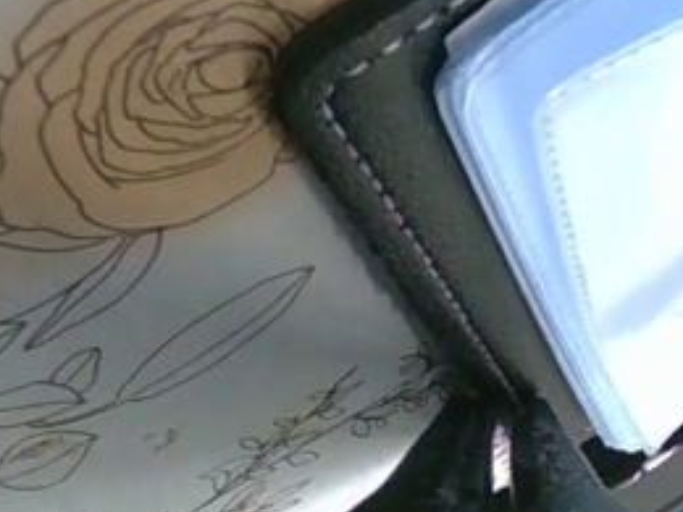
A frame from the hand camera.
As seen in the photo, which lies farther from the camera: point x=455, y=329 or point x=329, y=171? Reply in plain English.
Point x=455, y=329 sits farther back.
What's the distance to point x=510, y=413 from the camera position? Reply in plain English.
I'd say 5.4 inches.
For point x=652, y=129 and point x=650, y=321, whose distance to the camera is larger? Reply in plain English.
That would be point x=650, y=321.
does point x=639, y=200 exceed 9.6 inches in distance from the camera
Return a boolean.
false
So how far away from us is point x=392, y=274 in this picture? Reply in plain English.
Approximately 4.5 inches.
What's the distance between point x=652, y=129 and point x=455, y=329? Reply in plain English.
It's about 1.2 inches.
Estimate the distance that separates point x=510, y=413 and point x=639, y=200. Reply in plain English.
1.6 inches or so.
